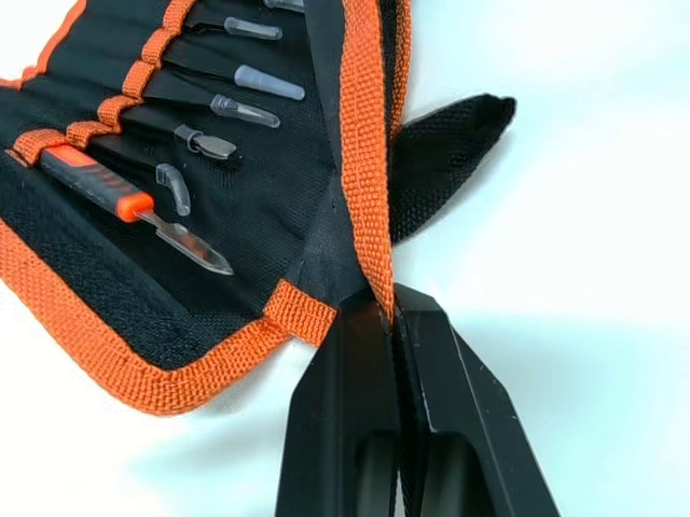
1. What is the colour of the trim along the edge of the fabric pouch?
The trim is orange.
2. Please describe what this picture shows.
A black gripper holds the edge of a fabric tool roll containing several small hand tools, above a pale surface.
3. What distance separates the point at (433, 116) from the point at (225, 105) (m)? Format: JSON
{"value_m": 0.065}
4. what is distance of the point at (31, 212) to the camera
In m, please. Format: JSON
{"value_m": 0.114}
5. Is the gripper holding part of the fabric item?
Yes, it is.
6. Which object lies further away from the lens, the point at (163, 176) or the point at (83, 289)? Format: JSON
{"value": "point at (163, 176)"}
